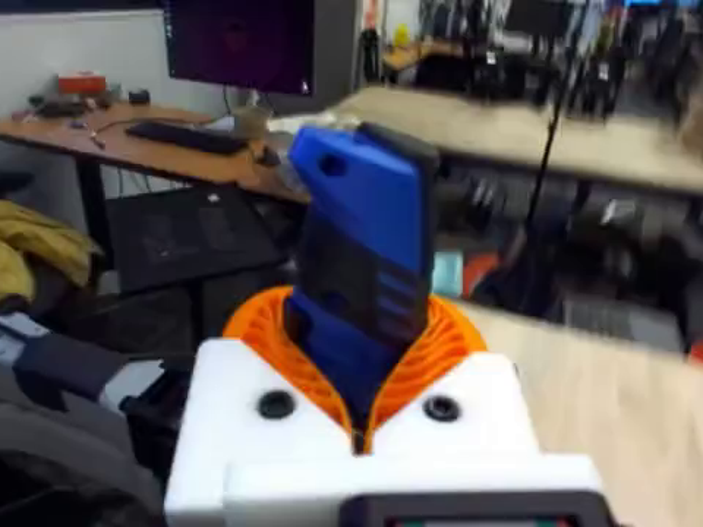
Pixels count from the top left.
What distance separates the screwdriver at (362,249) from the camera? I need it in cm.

16 centimetres

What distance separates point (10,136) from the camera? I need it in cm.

156 centimetres

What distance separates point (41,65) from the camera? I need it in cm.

173 centimetres

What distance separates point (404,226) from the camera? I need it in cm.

15 centimetres

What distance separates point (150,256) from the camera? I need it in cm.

92 centimetres

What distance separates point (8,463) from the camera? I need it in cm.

161 centimetres

